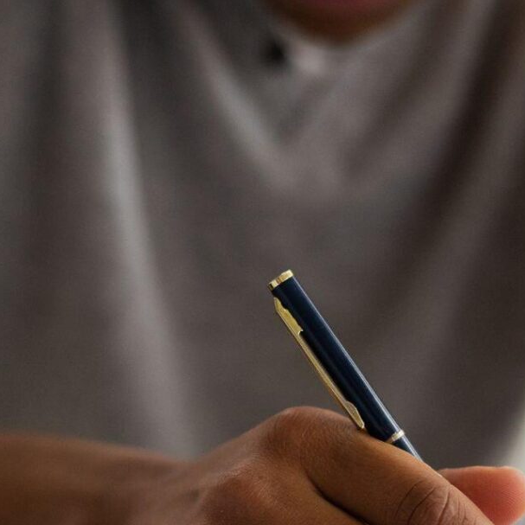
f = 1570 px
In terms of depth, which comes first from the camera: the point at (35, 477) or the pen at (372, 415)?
the pen at (372, 415)
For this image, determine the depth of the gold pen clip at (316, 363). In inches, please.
15.4 in
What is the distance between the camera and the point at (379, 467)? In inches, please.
15.0 in
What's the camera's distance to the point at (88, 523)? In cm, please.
45.9 cm
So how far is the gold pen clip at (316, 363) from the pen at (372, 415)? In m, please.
0.019 m
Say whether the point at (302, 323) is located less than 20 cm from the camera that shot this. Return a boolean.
false
